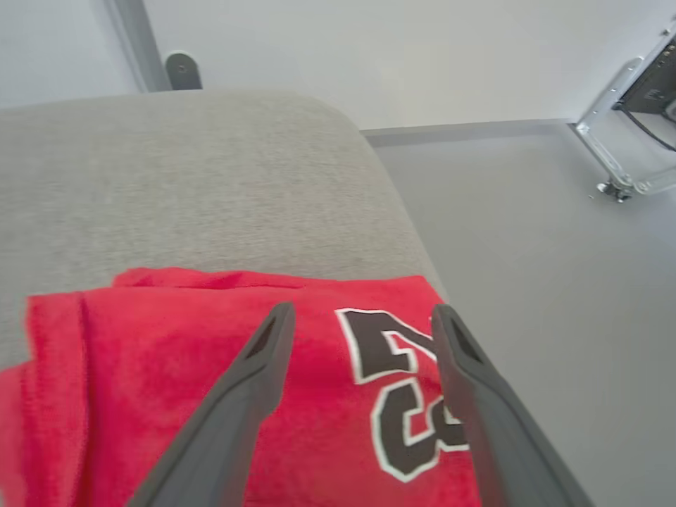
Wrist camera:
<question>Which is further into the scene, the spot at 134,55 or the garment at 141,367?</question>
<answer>the spot at 134,55</answer>
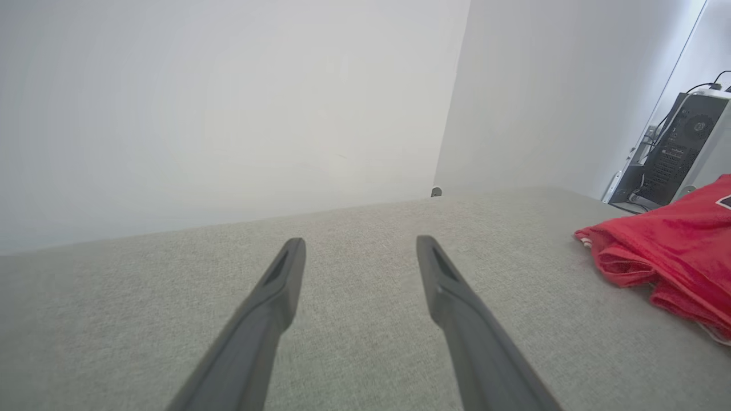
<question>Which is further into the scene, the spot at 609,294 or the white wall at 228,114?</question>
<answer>the white wall at 228,114</answer>
